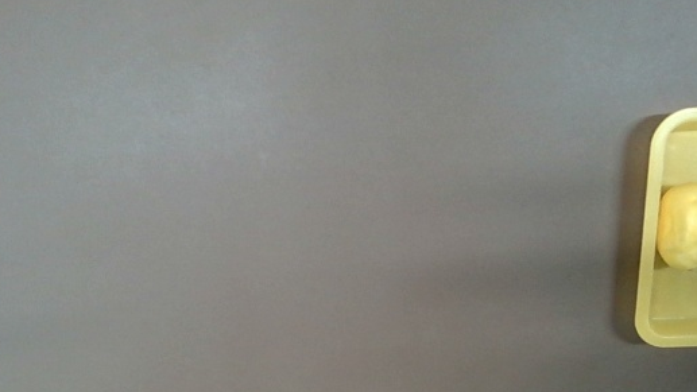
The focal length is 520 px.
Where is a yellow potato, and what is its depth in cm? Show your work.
Pixel: (694, 213)
Edges: (689, 268), (696, 183)
Size in the image = sqrt((696 - 689)**2 + (268 - 183)**2) = 85 px
Physical size ~ 9.0 cm
Distance from the camera = focal length * physical size / size in the image = 520 * 9.0 / 85 = 55.1 cm
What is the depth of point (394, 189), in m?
0.595
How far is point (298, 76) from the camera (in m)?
0.573
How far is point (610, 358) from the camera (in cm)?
62.1
